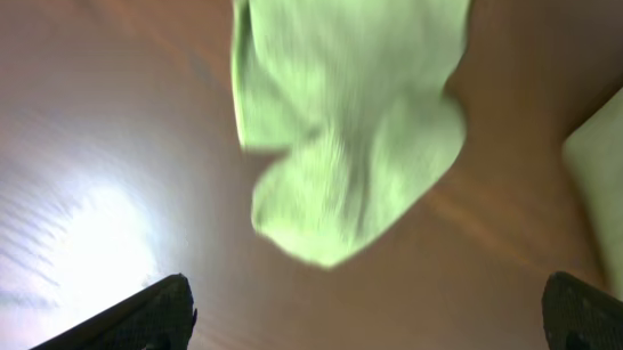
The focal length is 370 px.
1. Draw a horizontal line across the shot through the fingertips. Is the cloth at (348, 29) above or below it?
above
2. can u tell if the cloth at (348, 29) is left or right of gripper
left
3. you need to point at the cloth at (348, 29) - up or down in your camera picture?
up
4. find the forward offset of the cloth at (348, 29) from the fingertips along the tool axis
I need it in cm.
21.9
